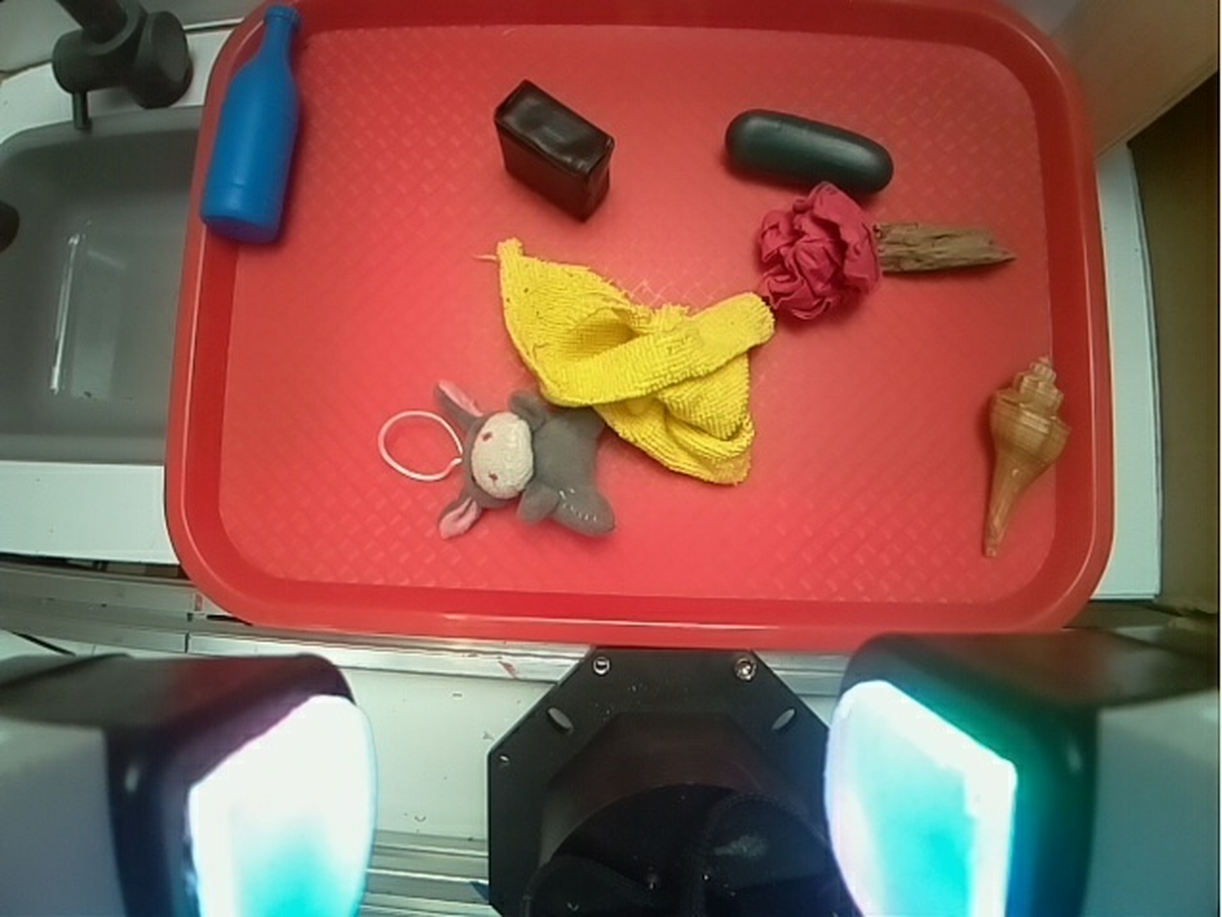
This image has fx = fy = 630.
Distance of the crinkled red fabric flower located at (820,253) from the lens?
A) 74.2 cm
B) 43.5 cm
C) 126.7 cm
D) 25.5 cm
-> D) 25.5 cm
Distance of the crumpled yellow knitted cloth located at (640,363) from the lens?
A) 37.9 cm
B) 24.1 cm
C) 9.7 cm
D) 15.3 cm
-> B) 24.1 cm
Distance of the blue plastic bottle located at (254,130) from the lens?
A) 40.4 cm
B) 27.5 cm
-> B) 27.5 cm
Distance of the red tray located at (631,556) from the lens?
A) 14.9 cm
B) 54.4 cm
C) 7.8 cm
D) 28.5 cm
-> D) 28.5 cm
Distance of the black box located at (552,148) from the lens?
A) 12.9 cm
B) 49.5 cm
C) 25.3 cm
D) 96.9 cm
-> C) 25.3 cm
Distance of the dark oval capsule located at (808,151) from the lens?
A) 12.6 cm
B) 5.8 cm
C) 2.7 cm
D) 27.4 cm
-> D) 27.4 cm
